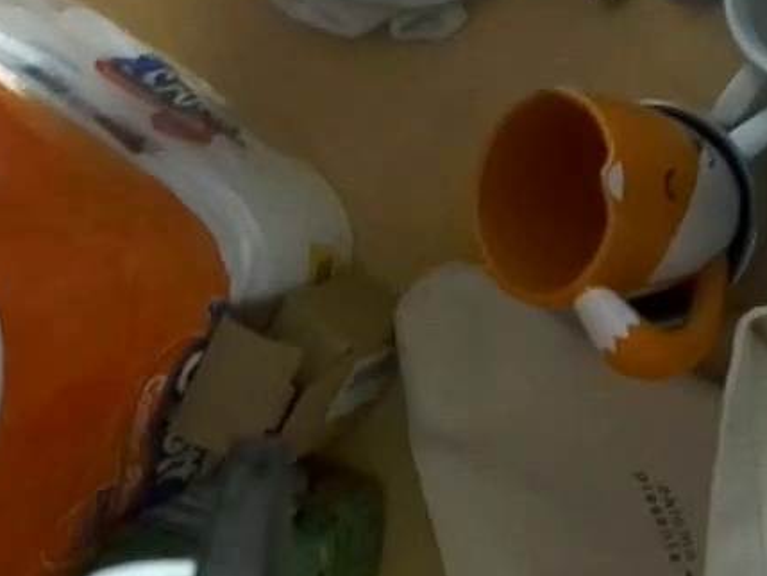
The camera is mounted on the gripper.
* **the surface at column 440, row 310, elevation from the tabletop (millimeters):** 36
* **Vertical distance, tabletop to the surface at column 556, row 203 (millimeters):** 114
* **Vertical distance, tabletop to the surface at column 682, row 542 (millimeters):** 28
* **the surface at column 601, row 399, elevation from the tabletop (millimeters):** 43
